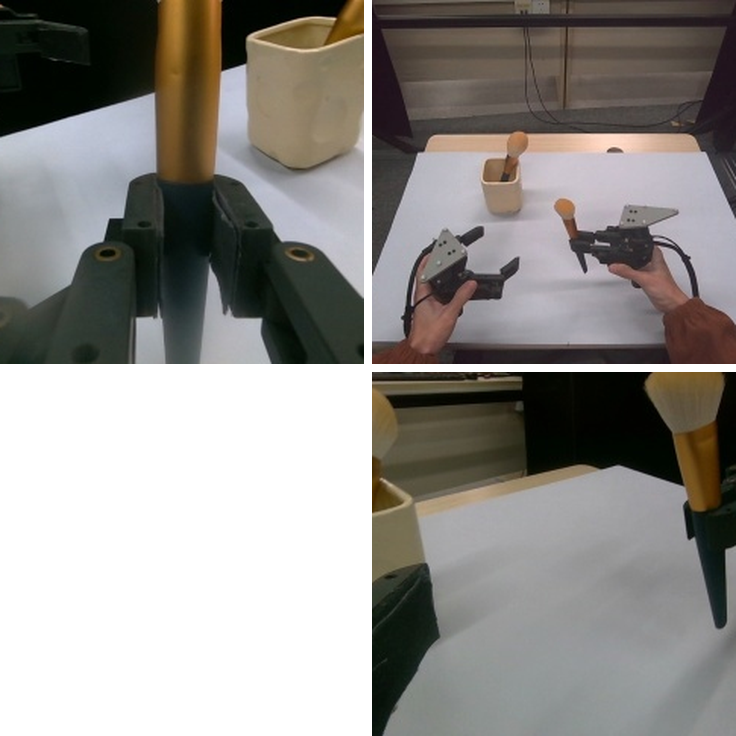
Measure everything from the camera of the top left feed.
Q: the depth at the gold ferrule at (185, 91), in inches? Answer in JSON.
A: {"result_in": 2.7}
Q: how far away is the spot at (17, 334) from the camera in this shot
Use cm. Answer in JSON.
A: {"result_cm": 5.0}
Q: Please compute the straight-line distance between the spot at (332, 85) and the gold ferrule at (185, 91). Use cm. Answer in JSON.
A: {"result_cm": 22.6}
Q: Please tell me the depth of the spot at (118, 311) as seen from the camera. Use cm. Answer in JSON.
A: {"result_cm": 5.2}
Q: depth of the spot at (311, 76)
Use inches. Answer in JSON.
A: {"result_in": 9.8}
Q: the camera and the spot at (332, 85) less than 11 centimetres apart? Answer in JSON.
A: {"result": false}
